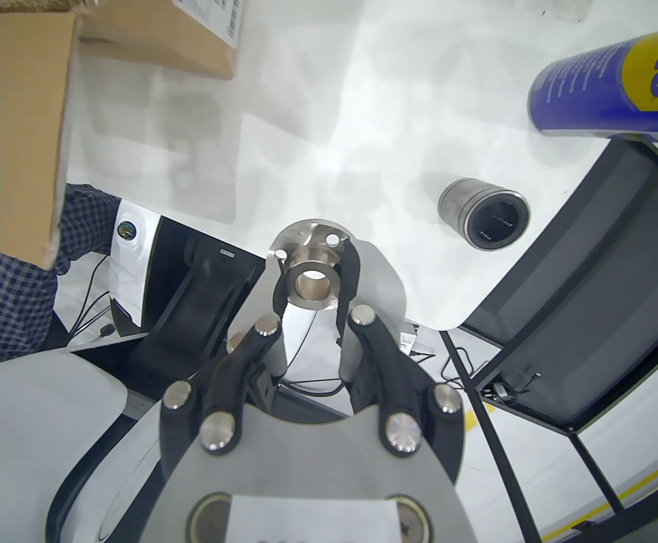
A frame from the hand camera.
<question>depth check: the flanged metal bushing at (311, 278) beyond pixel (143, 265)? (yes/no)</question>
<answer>No.</answer>
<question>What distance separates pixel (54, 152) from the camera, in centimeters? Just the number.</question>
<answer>11.1</answer>
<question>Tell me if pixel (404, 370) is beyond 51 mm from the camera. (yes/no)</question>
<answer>Yes.</answer>
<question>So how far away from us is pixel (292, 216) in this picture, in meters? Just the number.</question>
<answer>0.289</answer>
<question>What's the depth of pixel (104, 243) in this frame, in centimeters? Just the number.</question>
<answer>68.1</answer>
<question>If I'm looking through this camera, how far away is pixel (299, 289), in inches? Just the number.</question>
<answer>5.3</answer>
